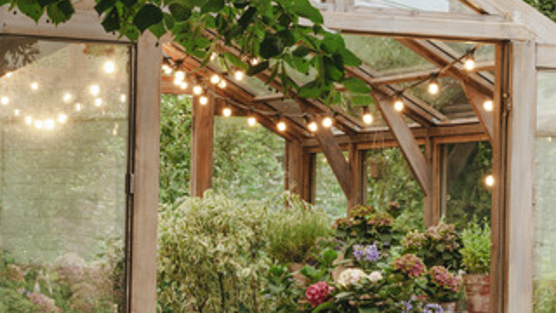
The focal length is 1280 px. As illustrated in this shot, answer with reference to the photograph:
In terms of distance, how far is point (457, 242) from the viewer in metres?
8.60

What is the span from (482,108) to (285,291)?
2170 millimetres

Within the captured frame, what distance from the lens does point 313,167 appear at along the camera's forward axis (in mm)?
12478

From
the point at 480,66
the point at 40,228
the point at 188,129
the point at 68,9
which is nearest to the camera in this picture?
the point at 68,9

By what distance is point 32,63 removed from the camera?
6156 mm

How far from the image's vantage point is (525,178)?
6606mm

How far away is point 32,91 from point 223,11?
3161 mm

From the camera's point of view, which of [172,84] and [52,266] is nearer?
[52,266]

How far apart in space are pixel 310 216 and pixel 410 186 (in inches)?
37.3

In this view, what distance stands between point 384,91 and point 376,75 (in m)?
0.31

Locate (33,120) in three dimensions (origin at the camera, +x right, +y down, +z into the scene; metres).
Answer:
(-1.14, -0.17, 6.16)

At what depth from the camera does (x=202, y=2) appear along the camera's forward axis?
2.64m

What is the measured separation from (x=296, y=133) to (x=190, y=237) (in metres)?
2.64

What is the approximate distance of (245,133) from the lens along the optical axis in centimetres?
1478

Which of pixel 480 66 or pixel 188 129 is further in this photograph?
pixel 188 129

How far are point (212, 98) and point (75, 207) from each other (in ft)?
16.4

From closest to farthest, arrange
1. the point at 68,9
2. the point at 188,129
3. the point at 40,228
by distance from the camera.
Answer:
the point at 68,9 < the point at 40,228 < the point at 188,129

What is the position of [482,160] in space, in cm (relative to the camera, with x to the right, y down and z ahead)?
(161, 3, 1001)

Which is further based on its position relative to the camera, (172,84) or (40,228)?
(172,84)

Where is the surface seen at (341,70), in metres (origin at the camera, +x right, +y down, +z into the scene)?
(0.16, -0.22, 3.19)

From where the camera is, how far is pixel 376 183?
36.9 feet

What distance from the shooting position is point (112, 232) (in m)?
6.24

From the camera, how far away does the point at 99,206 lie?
20.5ft
